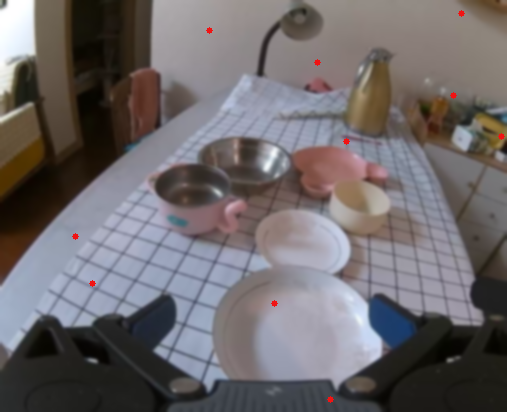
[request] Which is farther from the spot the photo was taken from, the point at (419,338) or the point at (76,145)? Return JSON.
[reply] {"value": "point at (76,145)"}
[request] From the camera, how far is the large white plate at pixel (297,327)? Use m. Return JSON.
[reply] {"value_m": 0.365}
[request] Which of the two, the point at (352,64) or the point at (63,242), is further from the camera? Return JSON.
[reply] {"value": "point at (352,64)"}
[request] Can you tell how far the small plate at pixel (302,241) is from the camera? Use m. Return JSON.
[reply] {"value_m": 0.506}
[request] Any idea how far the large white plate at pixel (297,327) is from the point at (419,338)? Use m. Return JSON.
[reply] {"value_m": 0.316}
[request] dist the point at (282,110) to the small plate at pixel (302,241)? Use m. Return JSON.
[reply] {"value_m": 0.586}
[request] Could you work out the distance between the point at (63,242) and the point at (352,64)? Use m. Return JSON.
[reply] {"value_m": 1.274}
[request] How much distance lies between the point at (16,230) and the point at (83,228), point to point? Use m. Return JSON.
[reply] {"value_m": 1.522}
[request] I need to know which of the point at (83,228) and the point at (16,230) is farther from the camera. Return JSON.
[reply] {"value": "point at (16,230)"}
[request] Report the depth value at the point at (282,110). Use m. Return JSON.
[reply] {"value_m": 0.955}
